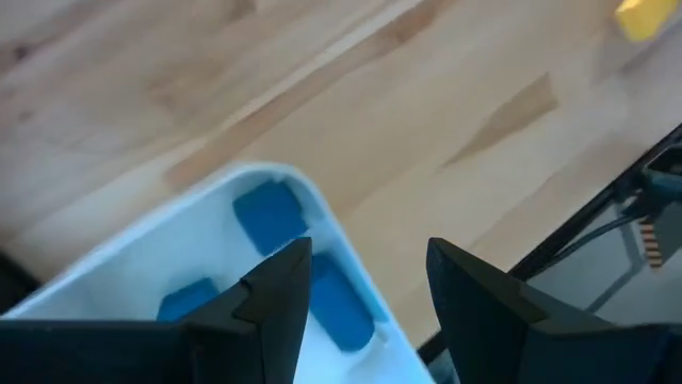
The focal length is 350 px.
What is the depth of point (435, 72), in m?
0.234
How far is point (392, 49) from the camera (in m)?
0.220
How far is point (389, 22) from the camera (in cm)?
21.5
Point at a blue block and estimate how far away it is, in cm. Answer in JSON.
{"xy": [269, 207], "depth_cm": 19.0}
